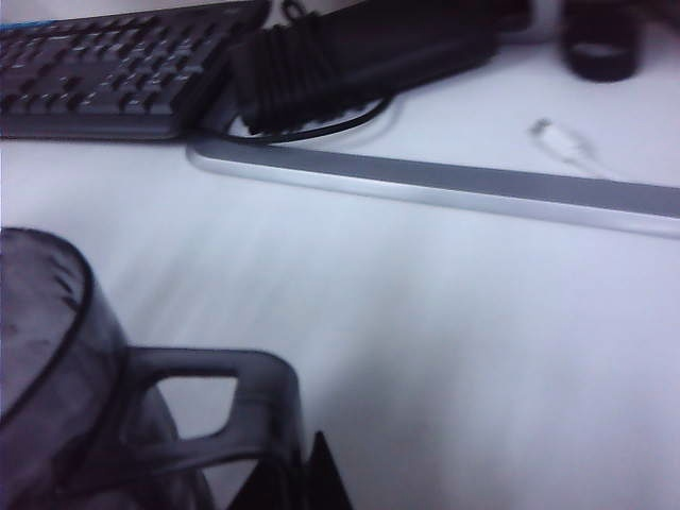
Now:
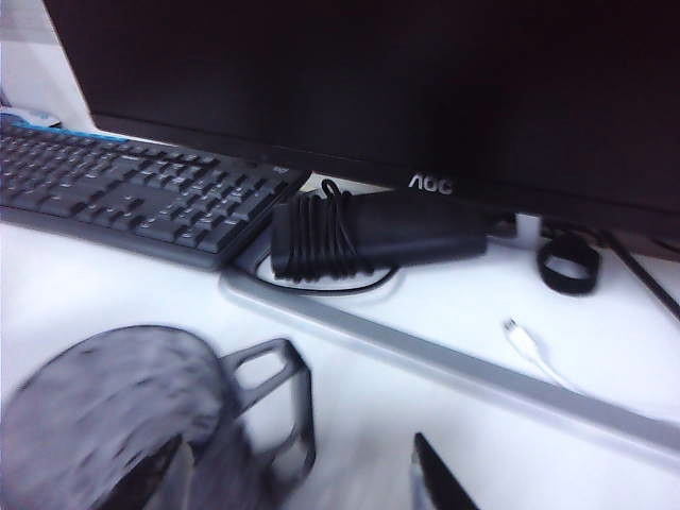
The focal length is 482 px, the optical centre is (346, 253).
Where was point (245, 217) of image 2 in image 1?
[199, 68]
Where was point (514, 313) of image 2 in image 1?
[543, 115]
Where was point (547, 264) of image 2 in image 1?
[575, 48]
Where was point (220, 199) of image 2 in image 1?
[166, 56]
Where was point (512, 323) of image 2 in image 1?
[542, 125]
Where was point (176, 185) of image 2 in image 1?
[115, 53]
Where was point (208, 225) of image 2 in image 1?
[157, 86]
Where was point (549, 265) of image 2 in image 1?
[578, 48]
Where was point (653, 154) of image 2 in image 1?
out of view
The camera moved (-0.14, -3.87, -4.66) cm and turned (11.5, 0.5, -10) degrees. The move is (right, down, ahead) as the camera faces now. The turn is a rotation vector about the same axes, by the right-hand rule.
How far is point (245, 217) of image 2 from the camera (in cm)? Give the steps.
Match in image 1: (199, 68)
Lens distortion: small
Corrected for the turn = (199, 68) rotated by (-11.5, -0.5, 10) degrees = (227, 150)
Disparity in y = 150 - 217 = -67 px
Pixels from centre = 150 - 253 = -103 px
Depth = (focal length * move down - pixels from centre * move ahead) / disparity = (482 * (-3.87) - (-103) * (-4.66)) / (-67) = (-1865.34 - 479.98) / (-67) = -2345.32 / (-67) = 35.0 cm
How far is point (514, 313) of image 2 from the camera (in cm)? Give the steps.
Match in image 1: (543, 115)
Lens distortion: small
Corrected for the turn = (543, 115) rotated by (-11.5, -0.5, 10) degrees = (545, 249)
Disparity in y = 249 - 313 = -64 px
Pixels from centre = 249 - 253 = -4 px
Depth = (focal length * move down - pixels from centre * move ahead) / disparity = (482 * (-3.87) - (-4) * (-4.66)) / (-64) = (-1865.34 - 18.64) / (-64) = -1883.98 / (-64) = 29.4 cm
